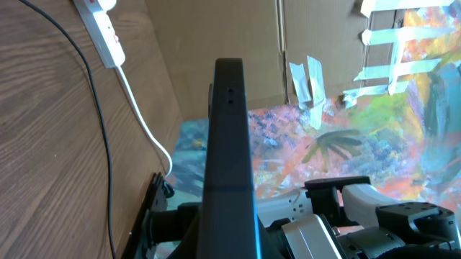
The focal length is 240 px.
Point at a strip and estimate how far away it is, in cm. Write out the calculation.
Location: (423, 65)
Edges: (358, 74), (437, 65)
Apparent size = sqrt((437 - 358)**2 + (74 - 65)**2) = 80 px
Physical size ~ 31.0 cm
Depth = focal length * physical size / apparent size = 240 * 31.0 / 80 = 93.0 cm
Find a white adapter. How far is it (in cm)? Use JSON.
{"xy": [103, 37], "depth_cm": 43.5}
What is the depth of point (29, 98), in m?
0.292
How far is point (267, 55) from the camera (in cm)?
86.6
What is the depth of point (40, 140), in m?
0.297
